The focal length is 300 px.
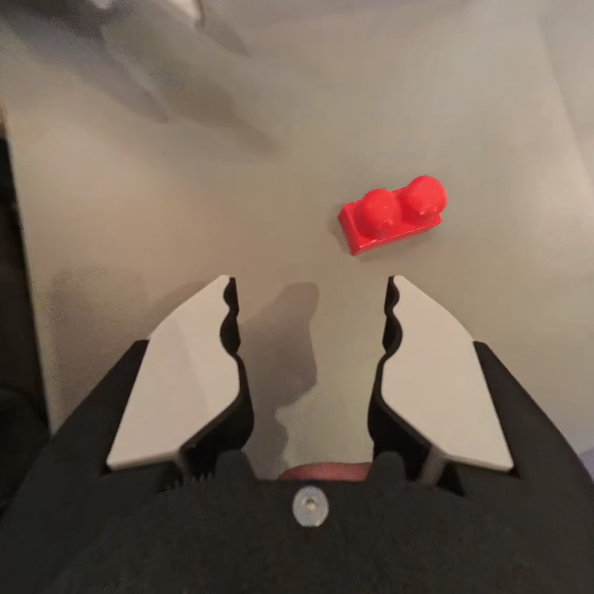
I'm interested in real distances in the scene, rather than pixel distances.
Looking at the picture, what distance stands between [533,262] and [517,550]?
0.244 metres

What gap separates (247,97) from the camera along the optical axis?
0.220 meters

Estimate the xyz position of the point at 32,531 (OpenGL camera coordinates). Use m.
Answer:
(-0.043, -0.039, -0.052)

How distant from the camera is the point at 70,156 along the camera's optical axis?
0.202 m

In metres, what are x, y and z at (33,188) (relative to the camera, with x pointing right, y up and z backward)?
(-0.162, 0.067, -0.197)

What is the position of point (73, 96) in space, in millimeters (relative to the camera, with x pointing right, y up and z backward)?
(-146, 133, -208)

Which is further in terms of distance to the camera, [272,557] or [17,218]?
[17,218]

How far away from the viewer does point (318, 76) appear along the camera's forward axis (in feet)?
0.748

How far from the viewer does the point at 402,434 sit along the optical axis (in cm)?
6.6

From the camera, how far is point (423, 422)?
0.065 meters

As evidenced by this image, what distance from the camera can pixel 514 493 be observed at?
0.052m

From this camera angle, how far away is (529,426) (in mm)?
63

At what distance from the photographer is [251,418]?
7.8 centimetres

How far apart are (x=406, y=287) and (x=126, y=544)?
10.3cm

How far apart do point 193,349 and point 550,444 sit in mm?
89

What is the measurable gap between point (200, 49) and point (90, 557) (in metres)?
0.282

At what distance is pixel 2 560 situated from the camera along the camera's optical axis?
4.9 centimetres

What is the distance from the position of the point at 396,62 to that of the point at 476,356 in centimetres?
25.9

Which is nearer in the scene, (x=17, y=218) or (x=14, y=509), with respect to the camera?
(x=14, y=509)

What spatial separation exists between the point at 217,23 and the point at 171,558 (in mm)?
304
